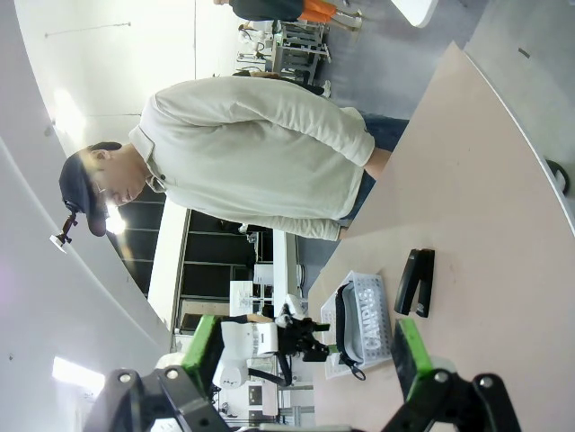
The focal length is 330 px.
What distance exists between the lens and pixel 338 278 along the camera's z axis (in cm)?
102.1

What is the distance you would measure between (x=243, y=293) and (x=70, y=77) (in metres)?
4.116

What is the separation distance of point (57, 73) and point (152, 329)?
4.077 m

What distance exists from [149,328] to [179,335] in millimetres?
1043

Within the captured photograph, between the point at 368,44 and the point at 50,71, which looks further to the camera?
the point at 50,71

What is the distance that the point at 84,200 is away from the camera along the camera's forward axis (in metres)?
0.767

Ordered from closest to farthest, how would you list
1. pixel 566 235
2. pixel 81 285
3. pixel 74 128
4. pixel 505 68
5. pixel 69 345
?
pixel 566 235 → pixel 505 68 → pixel 69 345 → pixel 81 285 → pixel 74 128

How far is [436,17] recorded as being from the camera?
1680mm

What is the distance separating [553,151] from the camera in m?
0.958

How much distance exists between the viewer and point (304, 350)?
721mm

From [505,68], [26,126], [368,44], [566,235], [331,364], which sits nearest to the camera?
[566,235]

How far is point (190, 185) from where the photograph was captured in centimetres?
89.5

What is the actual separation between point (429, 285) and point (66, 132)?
5502mm

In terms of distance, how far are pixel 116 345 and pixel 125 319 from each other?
1.169ft

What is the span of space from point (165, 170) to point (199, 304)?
4.669 meters

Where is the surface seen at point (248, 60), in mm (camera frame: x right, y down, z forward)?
(-561, -2305, 4212)

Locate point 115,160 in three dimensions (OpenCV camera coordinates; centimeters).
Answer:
(-49.1, -17.6, 82.3)

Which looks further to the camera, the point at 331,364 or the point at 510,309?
the point at 331,364

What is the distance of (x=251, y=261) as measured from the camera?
5.321 m

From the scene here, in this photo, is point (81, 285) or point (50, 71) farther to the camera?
point (50, 71)

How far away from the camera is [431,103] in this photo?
528mm

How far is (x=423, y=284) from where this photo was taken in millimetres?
508

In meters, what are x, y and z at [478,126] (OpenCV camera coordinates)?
(0.279, -0.141, 0.403)
